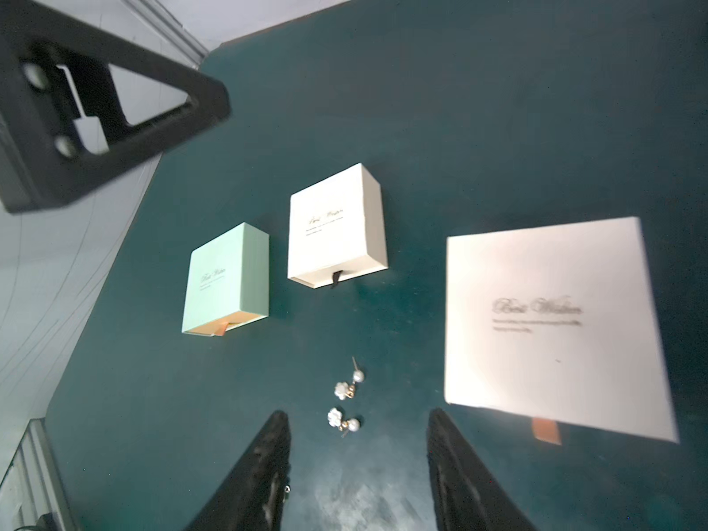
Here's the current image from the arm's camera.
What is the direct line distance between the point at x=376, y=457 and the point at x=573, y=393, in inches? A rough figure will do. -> My estimate is 5 in.
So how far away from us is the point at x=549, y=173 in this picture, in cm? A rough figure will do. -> I'd say 21 cm.
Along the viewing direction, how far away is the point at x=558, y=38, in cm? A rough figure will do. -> Maybe 24 cm.
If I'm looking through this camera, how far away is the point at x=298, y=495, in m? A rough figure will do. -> Maybe 0.23 m.
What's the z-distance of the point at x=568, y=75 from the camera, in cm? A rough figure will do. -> Somewhere near 23 cm.
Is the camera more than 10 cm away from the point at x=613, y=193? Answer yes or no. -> Yes.
